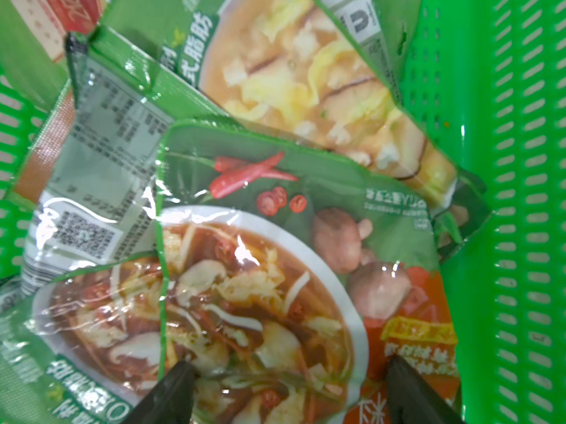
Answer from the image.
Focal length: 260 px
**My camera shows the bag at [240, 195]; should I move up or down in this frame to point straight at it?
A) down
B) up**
B

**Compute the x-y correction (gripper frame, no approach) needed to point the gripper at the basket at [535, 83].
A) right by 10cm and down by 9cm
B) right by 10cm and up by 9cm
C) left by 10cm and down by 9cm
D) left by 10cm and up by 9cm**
B

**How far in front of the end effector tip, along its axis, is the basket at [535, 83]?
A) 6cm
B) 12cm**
A

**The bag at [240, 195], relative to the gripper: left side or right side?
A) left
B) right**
A

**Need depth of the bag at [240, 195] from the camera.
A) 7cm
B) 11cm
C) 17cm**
A

